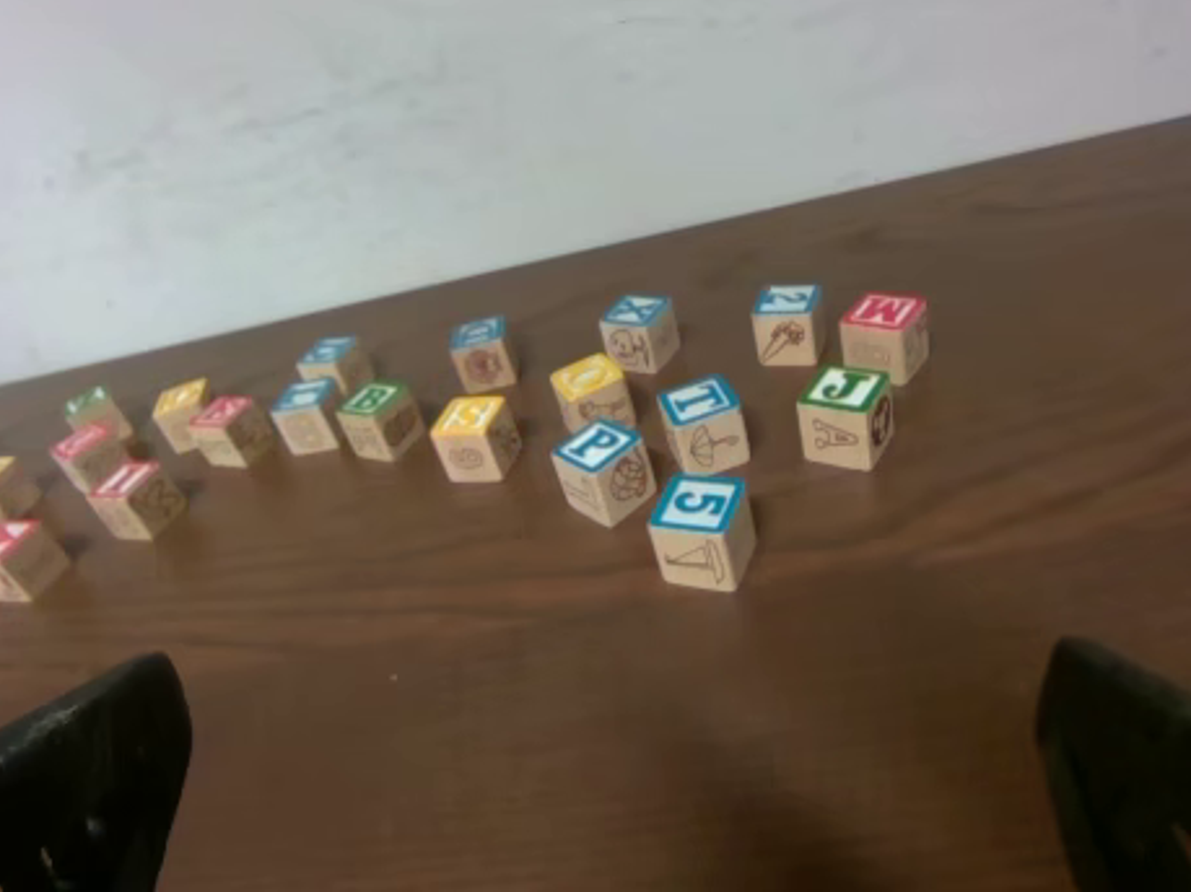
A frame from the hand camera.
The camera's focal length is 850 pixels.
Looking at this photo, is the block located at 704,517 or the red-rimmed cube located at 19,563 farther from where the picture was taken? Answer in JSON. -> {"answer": "red-rimmed cube"}
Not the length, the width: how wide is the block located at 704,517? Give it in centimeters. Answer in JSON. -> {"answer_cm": 3.9}
